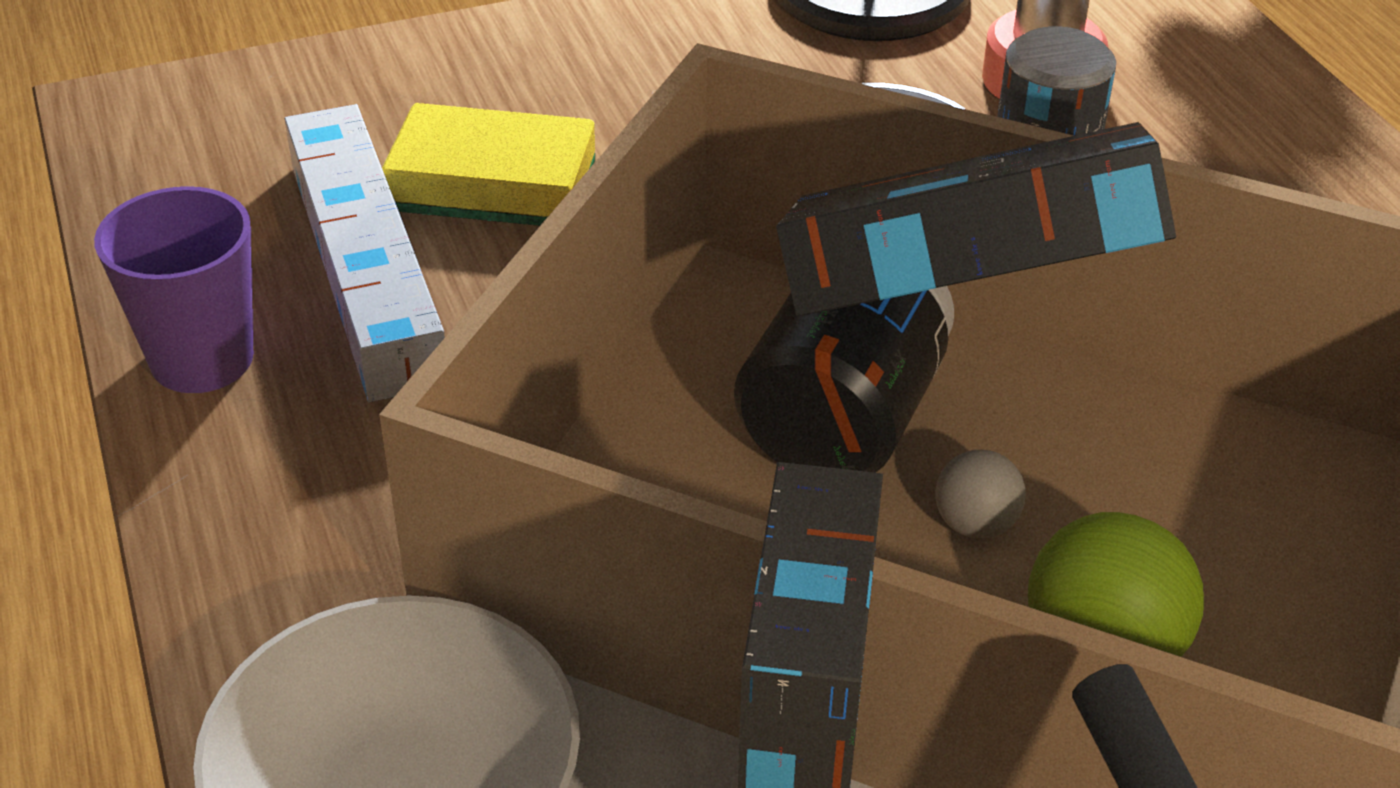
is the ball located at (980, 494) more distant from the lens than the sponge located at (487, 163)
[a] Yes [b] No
b

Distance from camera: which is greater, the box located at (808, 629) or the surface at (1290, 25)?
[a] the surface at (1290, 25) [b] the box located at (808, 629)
a

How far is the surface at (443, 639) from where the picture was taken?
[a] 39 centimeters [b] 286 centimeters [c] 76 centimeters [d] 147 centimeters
c

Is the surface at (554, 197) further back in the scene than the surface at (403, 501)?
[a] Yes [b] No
a

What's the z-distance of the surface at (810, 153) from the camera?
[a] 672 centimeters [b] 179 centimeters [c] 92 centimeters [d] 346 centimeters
c

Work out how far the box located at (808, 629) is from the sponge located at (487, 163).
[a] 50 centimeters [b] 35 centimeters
a

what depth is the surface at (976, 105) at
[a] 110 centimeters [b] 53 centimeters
a

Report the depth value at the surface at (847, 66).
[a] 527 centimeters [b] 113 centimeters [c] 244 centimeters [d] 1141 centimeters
b

